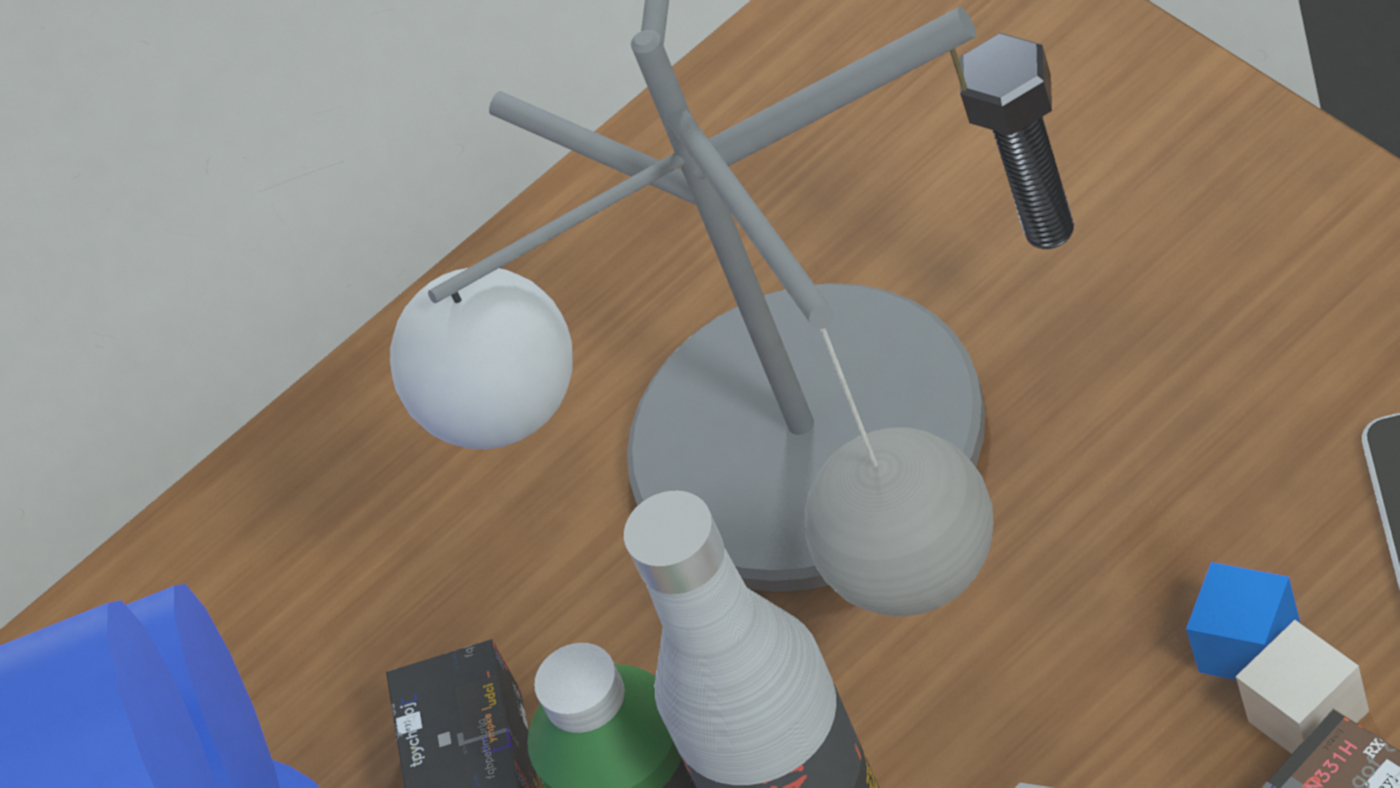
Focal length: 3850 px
What distance separates the cube @ (x=1238, y=617) from the camera?
The cube @ (x=1238, y=617) is at a depth of 1.43 m.
Which lies at a shorter distance from the camera: the spot at pixel (x=1117, y=190) or the ball @ (x=482, y=361)?
From the camera's viewpoint, the closer of the spot at pixel (x=1117, y=190) and the ball @ (x=482, y=361) is the ball @ (x=482, y=361).
Which one's nearer, the spot at pixel (x=931, y=87) or the bottle @ (x=736, y=664)?
Looking at the spot at pixel (x=931, y=87) and the bottle @ (x=736, y=664), the camera sits closer to the bottle @ (x=736, y=664).
Determine the distance from the cube @ (x=1238, y=617) to the ball @ (x=482, y=361).
The distance of the cube @ (x=1238, y=617) from the ball @ (x=482, y=361) is about 0.30 m.
what's the real distance the bottle @ (x=736, y=664) to the spot at pixel (x=931, y=87)
The Euclidean distance from the bottle @ (x=736, y=664) to the spot at pixel (x=931, y=87) measures 0.44 m.
How far does the spot at pixel (x=90, y=439) sit from the spot at pixel (x=1117, y=190)?
The distance of the spot at pixel (x=1117, y=190) from the spot at pixel (x=90, y=439) is about 1.08 m.
Which is nearer to the camera, would you say: the spot at pixel (x=1330, y=128) or the spot at pixel (x=703, y=576)?
Depth-wise, of the spot at pixel (x=1330, y=128) and the spot at pixel (x=703, y=576), the nearer is the spot at pixel (x=703, y=576).
